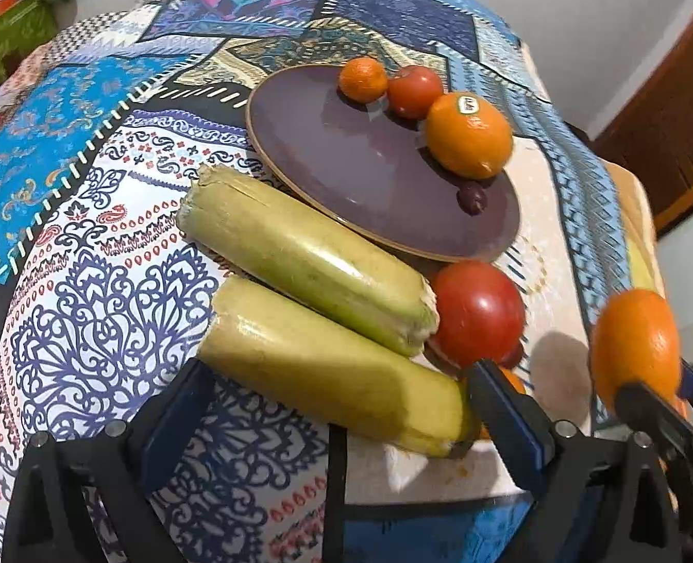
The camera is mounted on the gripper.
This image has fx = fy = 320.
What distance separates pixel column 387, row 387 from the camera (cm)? 10.1 centimetres
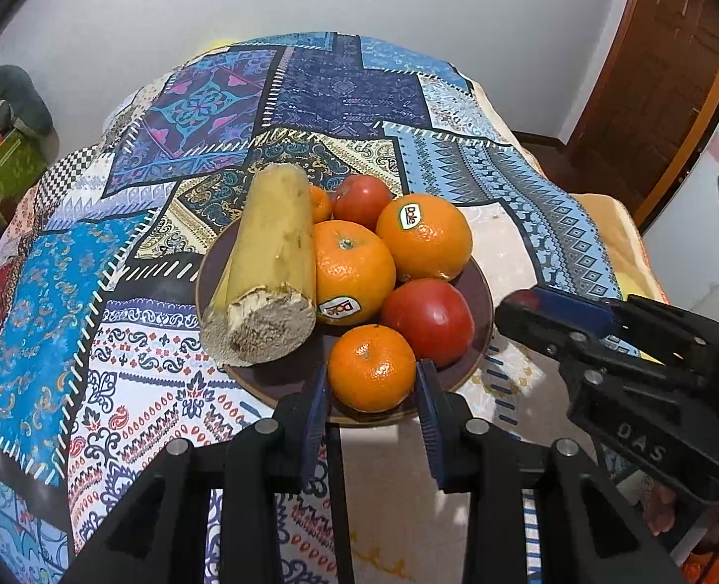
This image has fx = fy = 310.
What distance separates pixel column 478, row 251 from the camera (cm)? 23.4 centimetres
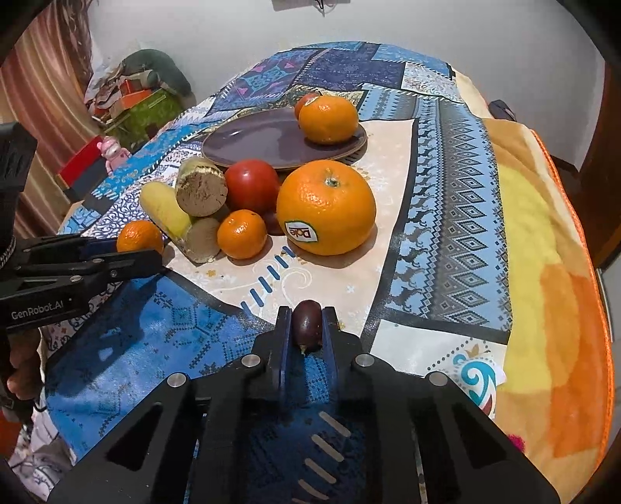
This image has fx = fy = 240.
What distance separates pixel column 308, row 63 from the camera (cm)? 40.4 centimetres
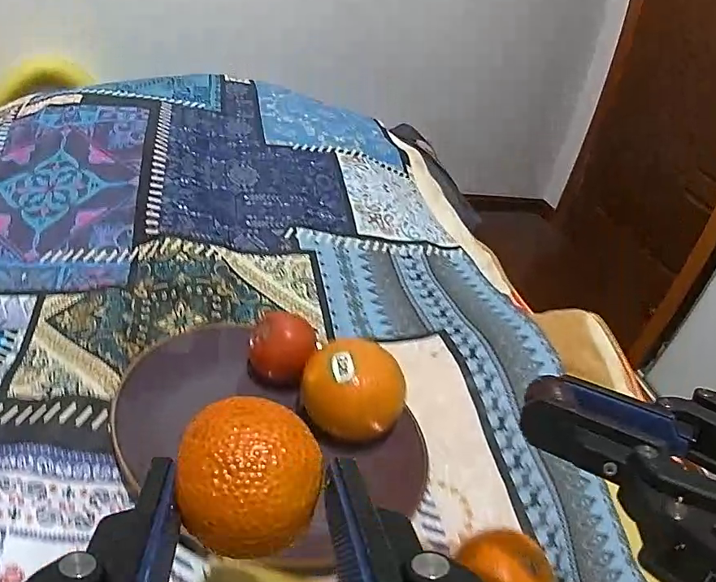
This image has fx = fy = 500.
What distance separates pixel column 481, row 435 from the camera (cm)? 33.9 centimetres
